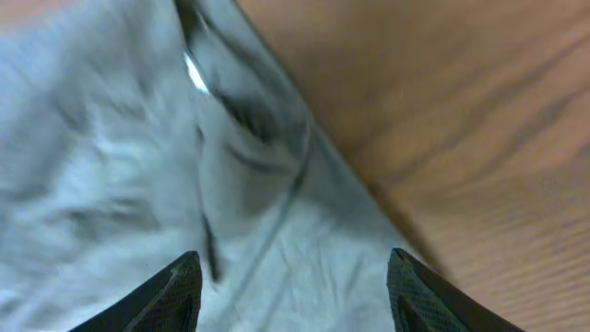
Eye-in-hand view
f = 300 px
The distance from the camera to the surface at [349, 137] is 16.1 centimeters.
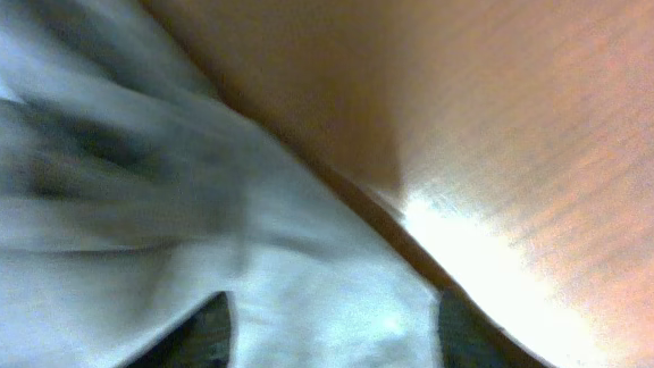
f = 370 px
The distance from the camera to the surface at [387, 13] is 9.8 centimeters.
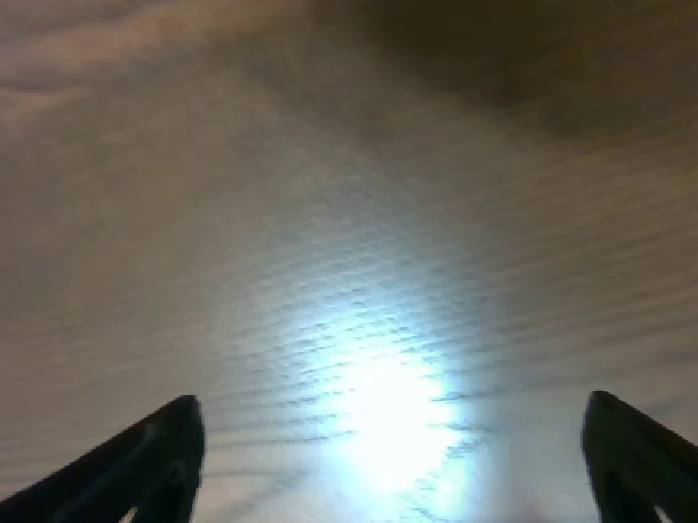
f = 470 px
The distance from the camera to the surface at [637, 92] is 15.4 centimeters.
